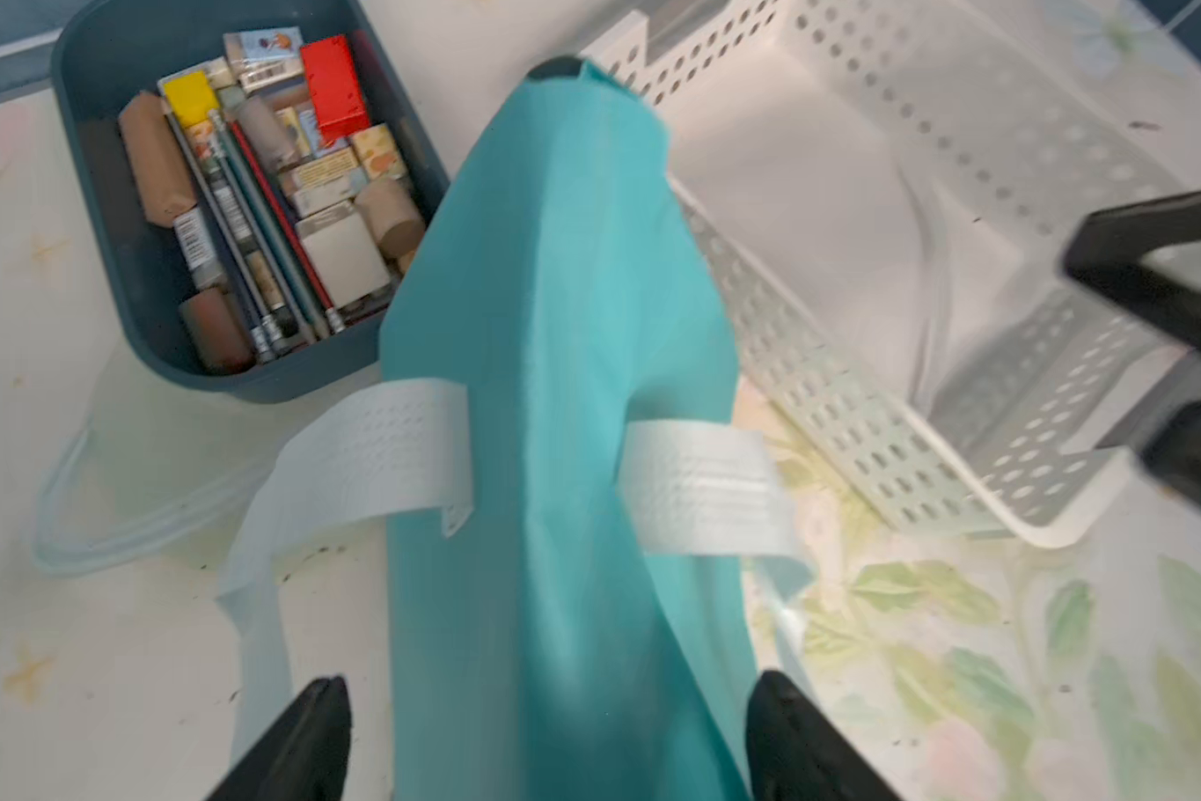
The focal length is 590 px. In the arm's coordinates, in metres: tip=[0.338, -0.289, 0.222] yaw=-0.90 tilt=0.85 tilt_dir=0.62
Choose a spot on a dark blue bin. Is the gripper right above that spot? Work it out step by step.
Dark blue bin: at (105, 56)
Where the gripper would land: (547, 684)
Error right in the picture ~ -0.247 m
Error up in the picture ~ 0.288 m
Picture right, in the arm's axes = (cos(yaw), sin(yaw)) = (cos(-0.90), sin(-0.90)) = (0.622, -0.783)
Picture up, in the arm's axes = (-sin(yaw), cos(yaw)) = (0.783, 0.622)
Move = error right * picture right + error up * picture up = -0.247 * (0.622, -0.783) + 0.288 * (0.783, 0.622) = (0.072, 0.373) m
Goal = tip + move = (0.338, -0.289) + (0.072, 0.373) = (0.410, 0.084) m
Distance to move = sqrt(0.072**2 + 0.373**2) = 0.380 m
Lined up (within 0.02 m)? 0.380 >= 0.02, so no
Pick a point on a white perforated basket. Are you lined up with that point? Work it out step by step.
White perforated basket: at (909, 459)
Where the gripper would land: (547, 684)
Error right in the picture ~ 0.172 m
Error up in the picture ~ 0.067 m
Picture right, in the arm's axes = (cos(yaw), sin(yaw)) = (cos(-0.90), sin(-0.90)) = (0.622, -0.783)
Picture up, in the arm's axes = (-sin(yaw), cos(yaw)) = (0.783, 0.622)
Move = error right * picture right + error up * picture up = 0.172 * (0.622, -0.783) + 0.067 * (0.783, 0.622) = (0.159, -0.093) m
Goal = tip + move = (0.338, -0.289) + (0.159, -0.093) = (0.497, -0.382) m
Distance to move = sqrt(0.159**2 + (-0.093)**2) = 0.184 m
Lined up (within 0.02 m)? 0.184 >= 0.02, so no
